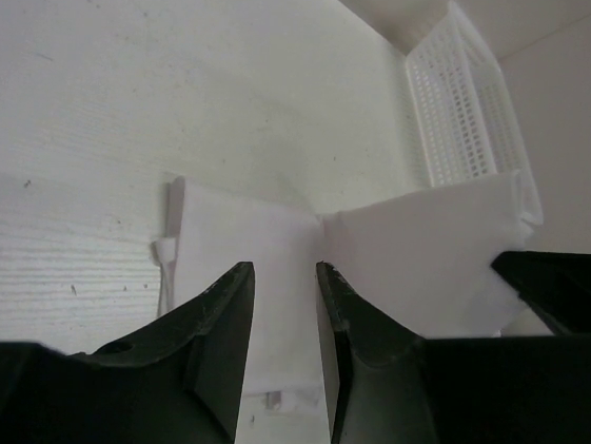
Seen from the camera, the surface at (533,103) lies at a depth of 760 mm.
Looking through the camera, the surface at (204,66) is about 356 mm away.
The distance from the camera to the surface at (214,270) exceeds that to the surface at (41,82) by 54 mm.
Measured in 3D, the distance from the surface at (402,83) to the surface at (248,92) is 377 mm.
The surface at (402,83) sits 675 mm from the camera.
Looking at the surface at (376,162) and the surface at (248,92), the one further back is the surface at (376,162).
